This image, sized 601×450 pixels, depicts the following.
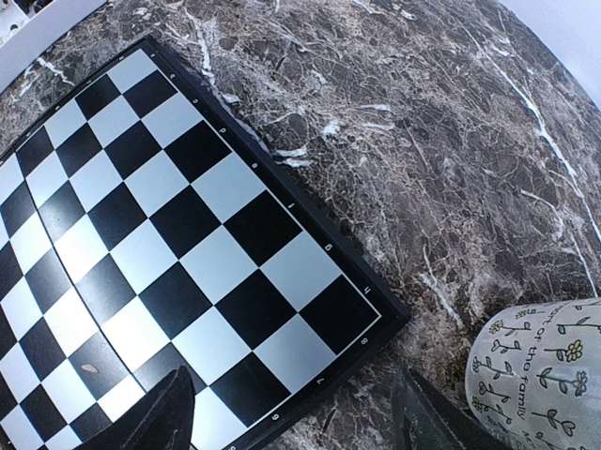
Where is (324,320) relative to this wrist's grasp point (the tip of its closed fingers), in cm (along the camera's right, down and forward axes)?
(1.7, -0.2, 7.2)

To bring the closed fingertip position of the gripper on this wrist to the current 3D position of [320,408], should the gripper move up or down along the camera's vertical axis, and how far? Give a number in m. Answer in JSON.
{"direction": "down", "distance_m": 0.055}

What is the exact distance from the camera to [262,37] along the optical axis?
0.761 ft

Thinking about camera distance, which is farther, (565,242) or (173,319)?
(565,242)

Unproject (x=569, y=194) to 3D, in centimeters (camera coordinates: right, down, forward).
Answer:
(24.9, -2.8, 21.3)

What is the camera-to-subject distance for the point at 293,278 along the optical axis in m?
0.170

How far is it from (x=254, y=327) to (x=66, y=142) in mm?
180

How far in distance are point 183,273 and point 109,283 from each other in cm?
4.7

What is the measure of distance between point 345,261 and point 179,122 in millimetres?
133

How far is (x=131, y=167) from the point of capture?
0.181 m

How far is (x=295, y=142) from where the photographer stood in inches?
8.20

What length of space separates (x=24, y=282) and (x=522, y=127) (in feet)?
1.327

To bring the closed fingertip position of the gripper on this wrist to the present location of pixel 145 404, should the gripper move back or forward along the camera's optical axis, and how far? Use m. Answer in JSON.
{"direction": "back", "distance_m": 0.025}

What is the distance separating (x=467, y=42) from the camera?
247mm

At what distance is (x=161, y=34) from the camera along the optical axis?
0.757 feet

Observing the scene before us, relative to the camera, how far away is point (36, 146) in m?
0.183

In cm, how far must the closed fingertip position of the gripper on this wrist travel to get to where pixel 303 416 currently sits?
7.8

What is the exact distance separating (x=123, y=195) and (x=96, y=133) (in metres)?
0.056

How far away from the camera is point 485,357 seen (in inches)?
6.08

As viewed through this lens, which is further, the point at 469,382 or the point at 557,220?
the point at 557,220

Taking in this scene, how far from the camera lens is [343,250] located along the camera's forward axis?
175 millimetres

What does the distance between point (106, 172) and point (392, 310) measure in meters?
0.191

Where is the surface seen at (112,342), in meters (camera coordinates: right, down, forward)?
(-0.101, 0.066, 0.155)

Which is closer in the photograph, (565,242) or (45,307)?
(45,307)

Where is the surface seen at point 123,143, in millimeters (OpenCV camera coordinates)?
(-109, -53, 185)
